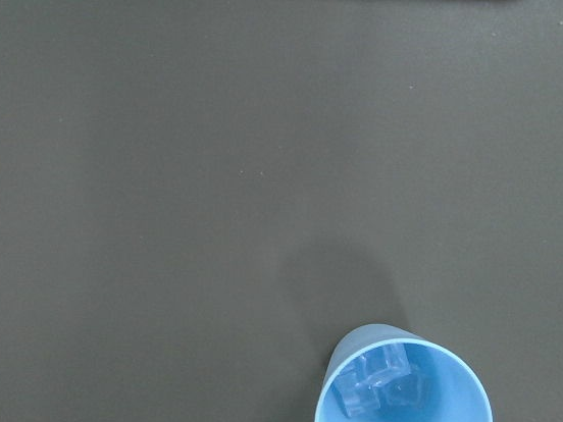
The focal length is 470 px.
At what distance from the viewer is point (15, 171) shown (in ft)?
0.987

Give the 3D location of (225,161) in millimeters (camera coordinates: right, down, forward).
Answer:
(-34, -31, 294)

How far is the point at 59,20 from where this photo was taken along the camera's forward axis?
0.993ft

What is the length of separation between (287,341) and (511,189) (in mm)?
166

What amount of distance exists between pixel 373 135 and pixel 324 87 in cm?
4.3

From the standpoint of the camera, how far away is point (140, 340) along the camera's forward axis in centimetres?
29.3

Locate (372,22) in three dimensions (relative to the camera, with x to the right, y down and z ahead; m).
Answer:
(0.057, -0.117, 0.292)

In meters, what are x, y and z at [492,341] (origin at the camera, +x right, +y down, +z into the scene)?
(0.128, 0.079, 0.282)

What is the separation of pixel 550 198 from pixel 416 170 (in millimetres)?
83

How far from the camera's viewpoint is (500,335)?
282 millimetres

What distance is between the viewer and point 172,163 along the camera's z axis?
11.65 inches

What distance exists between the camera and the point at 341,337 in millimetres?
288

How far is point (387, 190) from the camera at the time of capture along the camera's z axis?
28.8 centimetres

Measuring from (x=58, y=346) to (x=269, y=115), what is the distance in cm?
19.4

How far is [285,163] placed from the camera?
0.292 m

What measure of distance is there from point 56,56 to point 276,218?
0.173 meters

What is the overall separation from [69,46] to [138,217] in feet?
0.385

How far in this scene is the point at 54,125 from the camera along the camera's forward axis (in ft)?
0.986
